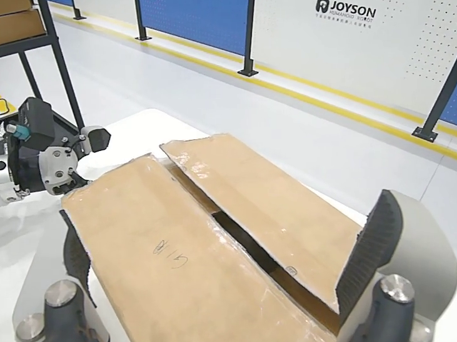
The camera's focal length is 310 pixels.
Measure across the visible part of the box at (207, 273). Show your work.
True span ≈ 23.3 cm
Endpoints: (119, 318), (337, 210)
Apparent span = √((337 - 119)² + (318 - 210)²) = 243 px
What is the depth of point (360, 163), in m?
1.721
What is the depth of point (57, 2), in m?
3.585
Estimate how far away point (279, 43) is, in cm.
236.3
